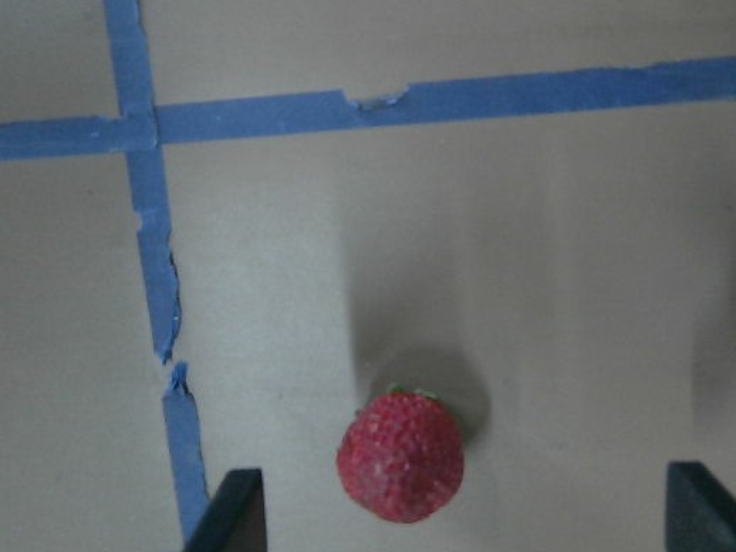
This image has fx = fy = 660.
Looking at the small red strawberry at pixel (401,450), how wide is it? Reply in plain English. 3.0 centimetres or so.
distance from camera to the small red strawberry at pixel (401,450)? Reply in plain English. That's 15.4 centimetres.
